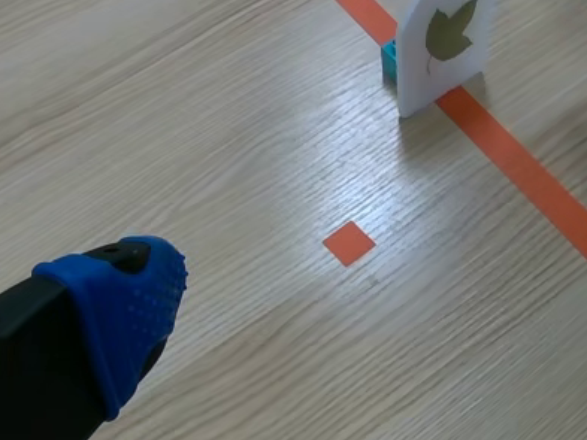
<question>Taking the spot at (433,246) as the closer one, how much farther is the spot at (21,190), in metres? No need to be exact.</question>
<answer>~0.06 meters</answer>
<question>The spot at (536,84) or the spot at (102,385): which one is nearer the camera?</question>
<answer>the spot at (102,385)</answer>
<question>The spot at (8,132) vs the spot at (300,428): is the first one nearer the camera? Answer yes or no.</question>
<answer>no</answer>
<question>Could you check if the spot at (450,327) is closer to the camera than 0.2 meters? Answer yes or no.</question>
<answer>no</answer>
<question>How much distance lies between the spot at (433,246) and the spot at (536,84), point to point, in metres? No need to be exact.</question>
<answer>~0.12 meters</answer>
